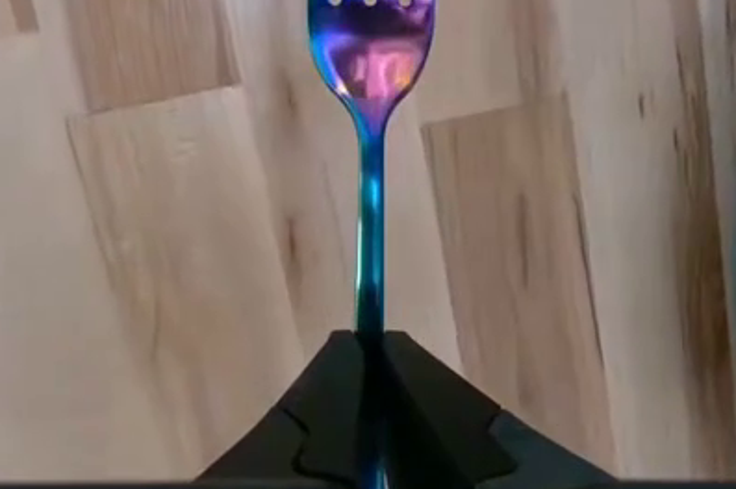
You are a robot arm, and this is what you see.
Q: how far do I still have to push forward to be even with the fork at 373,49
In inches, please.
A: 0.5 in
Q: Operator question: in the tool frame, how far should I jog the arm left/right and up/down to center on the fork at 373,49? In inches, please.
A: left by 0.1 in, up by 2.1 in
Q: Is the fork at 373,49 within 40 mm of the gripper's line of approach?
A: no
